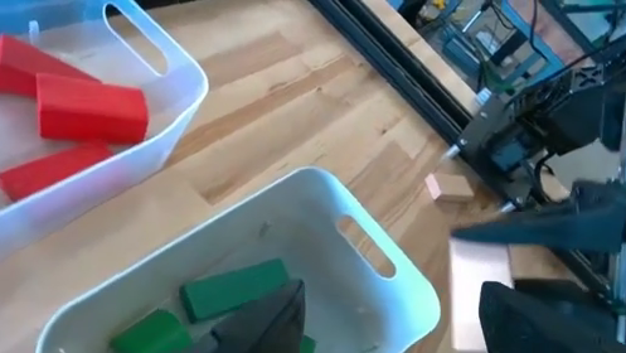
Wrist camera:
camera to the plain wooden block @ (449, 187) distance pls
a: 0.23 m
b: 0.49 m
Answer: b
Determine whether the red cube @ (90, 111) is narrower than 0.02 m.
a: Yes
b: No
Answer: b
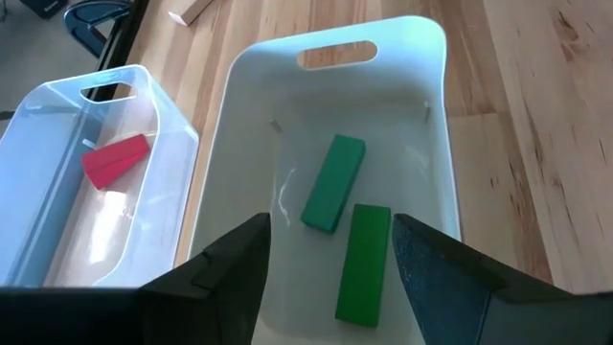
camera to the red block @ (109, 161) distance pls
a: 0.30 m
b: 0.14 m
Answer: a
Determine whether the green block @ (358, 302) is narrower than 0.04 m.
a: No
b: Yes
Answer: b
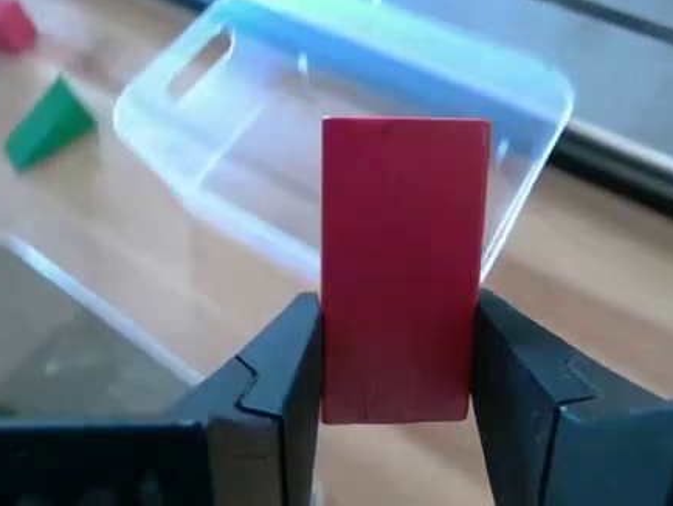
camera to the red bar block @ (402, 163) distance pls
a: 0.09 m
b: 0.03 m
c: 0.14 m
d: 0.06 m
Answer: a
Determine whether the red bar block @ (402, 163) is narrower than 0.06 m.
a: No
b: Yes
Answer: b
